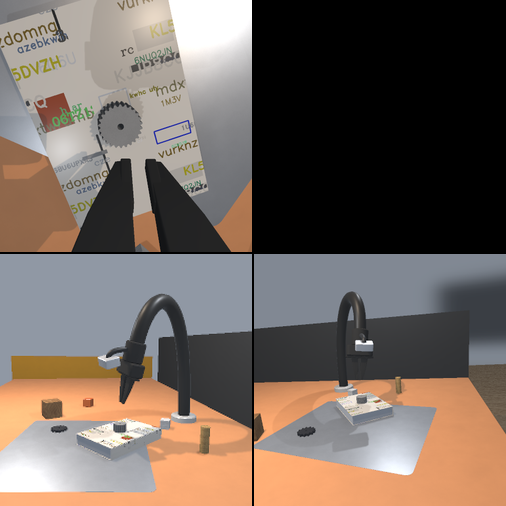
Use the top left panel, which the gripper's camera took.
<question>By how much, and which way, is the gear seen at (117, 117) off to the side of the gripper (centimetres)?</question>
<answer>1.2 cm to the left</answer>
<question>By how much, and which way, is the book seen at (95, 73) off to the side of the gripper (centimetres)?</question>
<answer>3.0 cm to the left</answer>
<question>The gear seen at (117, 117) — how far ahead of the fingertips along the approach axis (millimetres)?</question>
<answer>approx. 58 mm</answer>
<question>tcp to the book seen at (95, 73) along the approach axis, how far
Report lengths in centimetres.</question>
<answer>approx. 8.4 cm</answer>
